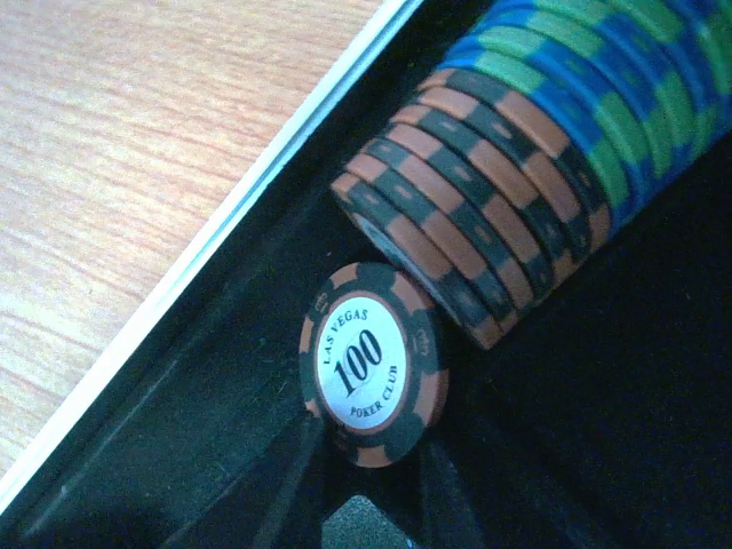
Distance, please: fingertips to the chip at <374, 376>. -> approximately 21 millimetres
